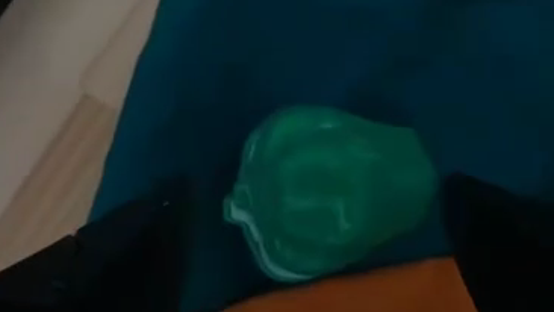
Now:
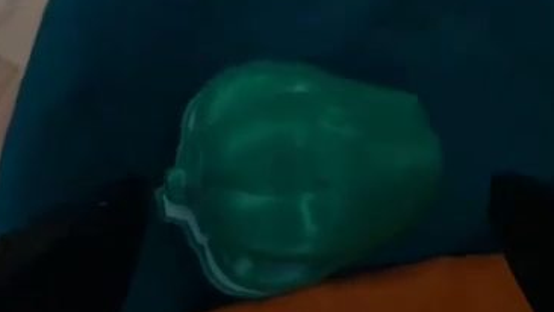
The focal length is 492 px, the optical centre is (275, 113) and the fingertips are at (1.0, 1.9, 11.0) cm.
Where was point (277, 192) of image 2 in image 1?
[320, 201]
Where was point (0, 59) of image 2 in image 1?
[90, 98]
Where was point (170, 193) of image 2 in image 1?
[236, 201]
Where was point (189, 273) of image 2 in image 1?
[244, 263]
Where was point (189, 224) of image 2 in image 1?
[249, 225]
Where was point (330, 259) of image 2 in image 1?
[352, 251]
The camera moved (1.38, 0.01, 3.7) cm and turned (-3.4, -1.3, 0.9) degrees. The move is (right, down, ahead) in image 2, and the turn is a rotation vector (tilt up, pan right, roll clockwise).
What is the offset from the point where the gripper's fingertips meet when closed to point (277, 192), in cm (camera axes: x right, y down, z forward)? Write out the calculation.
In image 1: (320, 201)
Lens distortion: small
With the camera's turn undone = (320, 201) rotated by (3.4, 1.3, -0.9) degrees = (332, 171)
Disparity in x = 332 - 277 = 55 px
Pixels from centre = 332 - 275 = 57 px
Depth = (focal length · move right - pixels from centre · move ahead) / disparity = (492 · 1.38 - 57 · 3.7) / 55 = (678.96 - 210.9) / 55 = 468.06 / 55 = 8.5 cm
Right of the camera = (x - centre x) · depth / focal length = (277 - 275) · 8.5 / 492 = 0.0 cm
Down from the camera = (y - centre y) · depth / focal length = (192 - 113) · 8.5 / 492 = 1.4 cm
From the fingertips = (right, down, depth) - fingertips = (0.0, 1.4, 8.5) - (1.0, 1.9, 11.0) = (-1.0, -0.5, -2.5) cm
Between the fingers? maybe
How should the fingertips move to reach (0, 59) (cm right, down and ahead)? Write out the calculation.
In image 1: (90, 98)
Lens distortion: small
With the camera's turn undone = (90, 98) rotated by (3.4, 1.3, -0.9) degrees = (102, 72)
Disparity in x = 102 - 0 = 102 px
Pixels from centre = 102 - 275 = -173 px
Depth = (focal length · move right - pixels from centre · move ahead) / disparity = (492 · 1.38 - (-173) · 3.7) / 102 = (678.96 - (-640.1)) / 102 = 1319.06 / 102 = 12.9 cm
Right of the camera = (x - centre x) · depth / focal length = (0 - 275) · 12.9 / 492 = -7.2 cm
Down from the camera = (y - centre y) · depth / focal length = (59 - 113) · 12.9 / 492 = -1.4 cm
From the fingertips = (right, down, depth) - fingertips = (-7.2, -1.4, 12.9) - (1.0, 1.9, 11.0) = (-8.2, -3.3, 1.9) cm
Between the fingers? no
